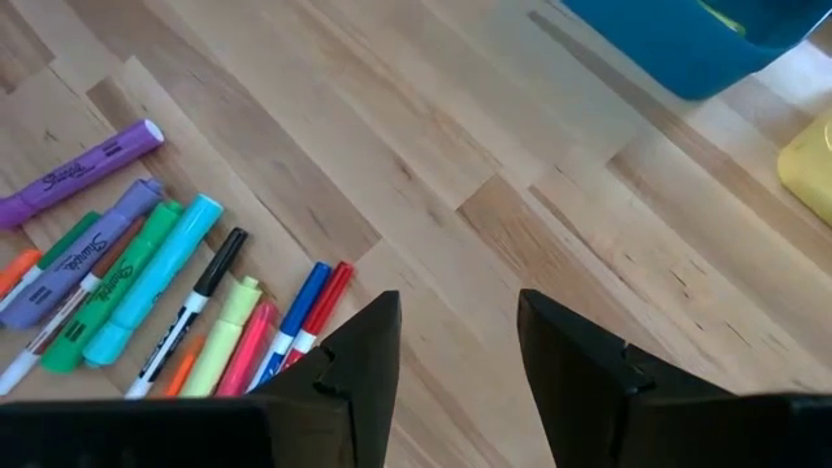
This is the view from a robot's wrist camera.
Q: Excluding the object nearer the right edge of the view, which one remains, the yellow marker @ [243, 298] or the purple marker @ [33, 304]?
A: the purple marker
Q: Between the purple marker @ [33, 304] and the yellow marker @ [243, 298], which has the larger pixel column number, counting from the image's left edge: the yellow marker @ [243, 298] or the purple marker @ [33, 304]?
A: the yellow marker
